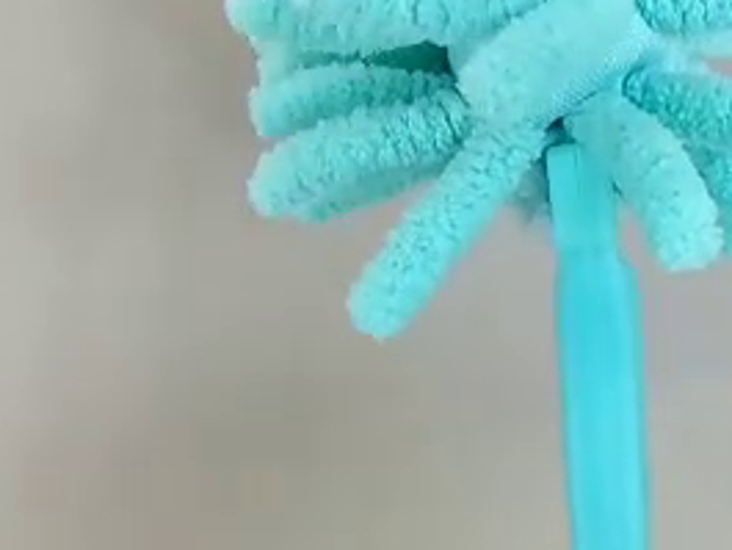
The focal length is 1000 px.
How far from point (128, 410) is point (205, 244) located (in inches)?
2.73

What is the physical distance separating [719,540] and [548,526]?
76mm

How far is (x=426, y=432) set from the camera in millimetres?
380

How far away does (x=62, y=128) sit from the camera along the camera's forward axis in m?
0.361

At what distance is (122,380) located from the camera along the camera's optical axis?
372mm

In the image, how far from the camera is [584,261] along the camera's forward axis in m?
0.106

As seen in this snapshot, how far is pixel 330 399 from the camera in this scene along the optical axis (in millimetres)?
377

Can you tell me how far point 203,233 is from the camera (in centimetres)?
36.7

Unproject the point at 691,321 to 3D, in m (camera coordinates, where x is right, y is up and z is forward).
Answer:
(0.128, -0.018, 0.381)

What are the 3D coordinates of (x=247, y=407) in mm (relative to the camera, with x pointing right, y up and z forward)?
(-46, -49, 375)

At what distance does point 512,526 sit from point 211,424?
0.409ft

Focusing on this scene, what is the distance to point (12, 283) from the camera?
1.199 ft

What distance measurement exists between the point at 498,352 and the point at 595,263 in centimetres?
27.5

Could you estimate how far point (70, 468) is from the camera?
0.374 meters

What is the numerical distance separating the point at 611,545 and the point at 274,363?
27.5cm

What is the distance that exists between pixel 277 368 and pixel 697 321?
0.541 ft

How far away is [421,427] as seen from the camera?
38.0 cm

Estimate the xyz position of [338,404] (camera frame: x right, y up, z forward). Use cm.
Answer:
(-1.1, -4.9, 37.7)
